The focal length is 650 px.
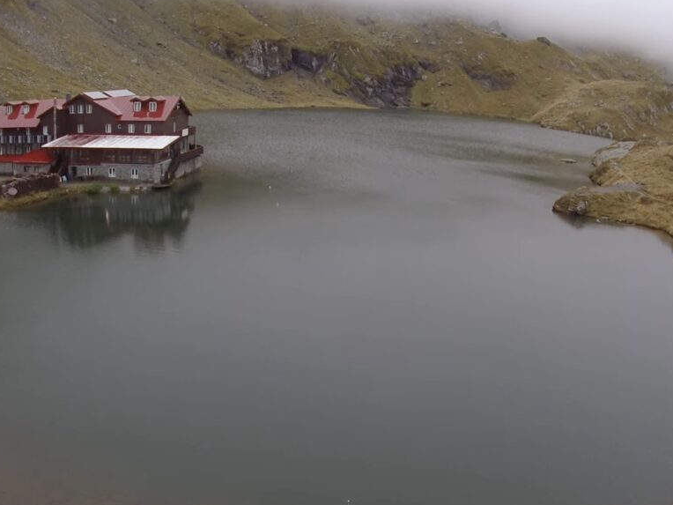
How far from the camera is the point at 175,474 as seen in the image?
95.8 ft

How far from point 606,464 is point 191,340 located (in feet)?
82.8

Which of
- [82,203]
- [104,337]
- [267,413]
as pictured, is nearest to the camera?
[267,413]

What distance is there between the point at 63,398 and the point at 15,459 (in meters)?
5.62

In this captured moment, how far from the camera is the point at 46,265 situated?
54.0 meters

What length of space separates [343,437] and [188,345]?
1372 centimetres

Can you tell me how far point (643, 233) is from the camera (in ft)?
248

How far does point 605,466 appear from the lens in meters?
31.6

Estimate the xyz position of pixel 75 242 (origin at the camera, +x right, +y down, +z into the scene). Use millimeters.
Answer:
(-24217, -895, 60543)

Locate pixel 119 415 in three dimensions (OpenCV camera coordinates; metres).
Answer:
(-11.11, 8.34, 33.37)

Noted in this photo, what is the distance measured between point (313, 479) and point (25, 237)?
4327cm

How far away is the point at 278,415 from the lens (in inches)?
1342

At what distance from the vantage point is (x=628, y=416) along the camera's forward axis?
36.2 m

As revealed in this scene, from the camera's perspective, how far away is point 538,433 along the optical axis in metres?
34.0

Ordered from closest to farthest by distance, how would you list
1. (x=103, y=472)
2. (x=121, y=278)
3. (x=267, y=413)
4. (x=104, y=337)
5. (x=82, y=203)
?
(x=103, y=472) < (x=267, y=413) < (x=104, y=337) < (x=121, y=278) < (x=82, y=203)

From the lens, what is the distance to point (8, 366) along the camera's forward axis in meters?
37.7

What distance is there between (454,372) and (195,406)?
15.6 metres

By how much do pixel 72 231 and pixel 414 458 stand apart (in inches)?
1799

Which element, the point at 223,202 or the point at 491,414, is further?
the point at 223,202

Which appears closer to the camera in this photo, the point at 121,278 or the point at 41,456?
the point at 41,456

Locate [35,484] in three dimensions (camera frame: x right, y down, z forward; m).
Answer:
(-12.80, 9.86, 27.77)

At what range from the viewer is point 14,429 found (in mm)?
31808

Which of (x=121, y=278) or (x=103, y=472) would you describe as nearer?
(x=103, y=472)
